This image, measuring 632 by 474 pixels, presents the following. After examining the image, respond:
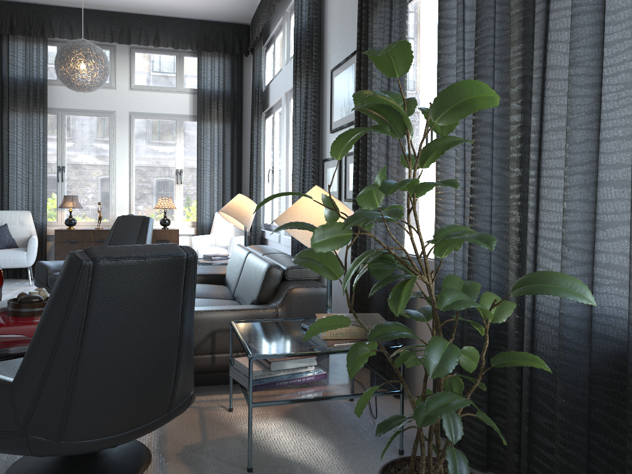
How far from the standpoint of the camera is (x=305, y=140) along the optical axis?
4365 millimetres

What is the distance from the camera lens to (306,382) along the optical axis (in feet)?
7.03

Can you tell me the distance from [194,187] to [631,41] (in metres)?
6.31

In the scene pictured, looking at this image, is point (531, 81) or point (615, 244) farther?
point (531, 81)

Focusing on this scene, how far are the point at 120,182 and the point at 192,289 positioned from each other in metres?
5.72

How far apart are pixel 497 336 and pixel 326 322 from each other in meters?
0.71

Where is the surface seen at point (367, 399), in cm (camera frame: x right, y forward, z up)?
(14, 153, -52)

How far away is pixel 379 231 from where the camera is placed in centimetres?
276

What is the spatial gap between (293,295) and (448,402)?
1463 millimetres

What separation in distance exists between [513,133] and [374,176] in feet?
3.87

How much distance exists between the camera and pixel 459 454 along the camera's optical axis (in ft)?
4.30

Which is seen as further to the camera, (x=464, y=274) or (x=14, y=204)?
(x=14, y=204)

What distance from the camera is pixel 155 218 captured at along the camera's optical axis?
7.10 m

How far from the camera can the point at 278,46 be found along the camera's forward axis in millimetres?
6296

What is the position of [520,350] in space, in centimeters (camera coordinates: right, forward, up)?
(64, 172, -43)

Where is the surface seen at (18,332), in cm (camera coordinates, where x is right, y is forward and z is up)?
(-153, 280, -60)

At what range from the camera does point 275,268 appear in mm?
2863

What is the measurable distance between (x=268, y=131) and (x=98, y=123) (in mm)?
2140

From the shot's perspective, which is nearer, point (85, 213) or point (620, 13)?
point (620, 13)

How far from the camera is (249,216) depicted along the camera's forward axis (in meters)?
4.75

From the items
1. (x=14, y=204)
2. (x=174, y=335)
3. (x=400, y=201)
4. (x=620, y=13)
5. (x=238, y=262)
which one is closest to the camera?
(x=620, y=13)

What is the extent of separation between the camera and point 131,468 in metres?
1.87

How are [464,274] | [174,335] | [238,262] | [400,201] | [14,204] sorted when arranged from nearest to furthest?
1. [174,335]
2. [464,274]
3. [400,201]
4. [238,262]
5. [14,204]
